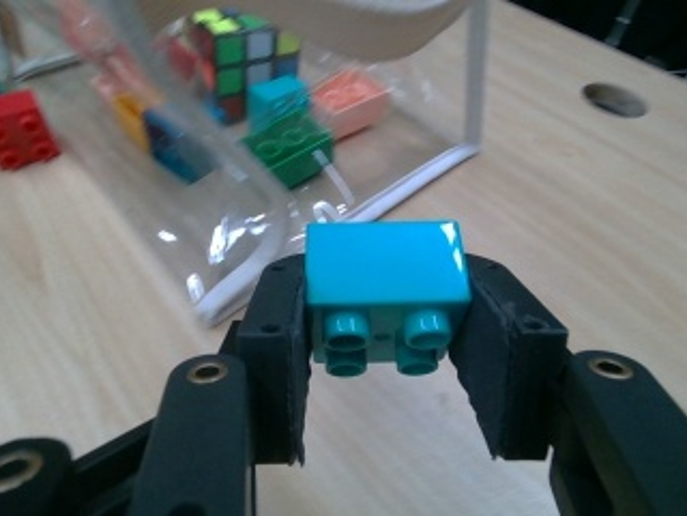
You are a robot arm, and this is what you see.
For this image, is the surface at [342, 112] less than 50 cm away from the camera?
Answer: Yes.
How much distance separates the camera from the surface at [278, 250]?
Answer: 20 cm or so.
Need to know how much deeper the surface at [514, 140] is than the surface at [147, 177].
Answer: The surface at [514, 140] is farther by 5 cm.
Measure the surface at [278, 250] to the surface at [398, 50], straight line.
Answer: Somewhere around 10 cm.
